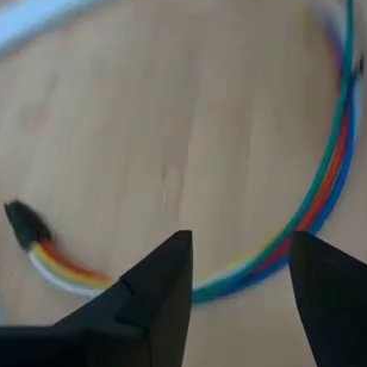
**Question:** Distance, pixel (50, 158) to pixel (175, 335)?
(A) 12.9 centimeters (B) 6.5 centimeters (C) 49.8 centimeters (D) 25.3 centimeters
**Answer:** D

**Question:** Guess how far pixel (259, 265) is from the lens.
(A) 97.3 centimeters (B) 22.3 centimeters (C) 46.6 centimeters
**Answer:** B

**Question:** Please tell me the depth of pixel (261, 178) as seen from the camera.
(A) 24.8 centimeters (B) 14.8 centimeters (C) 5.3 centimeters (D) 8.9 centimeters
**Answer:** A

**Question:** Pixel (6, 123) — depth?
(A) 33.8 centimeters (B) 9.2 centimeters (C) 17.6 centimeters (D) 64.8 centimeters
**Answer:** A

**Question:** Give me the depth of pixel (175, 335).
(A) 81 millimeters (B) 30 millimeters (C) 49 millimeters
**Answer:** A

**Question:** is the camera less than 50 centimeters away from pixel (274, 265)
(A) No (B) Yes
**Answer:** B

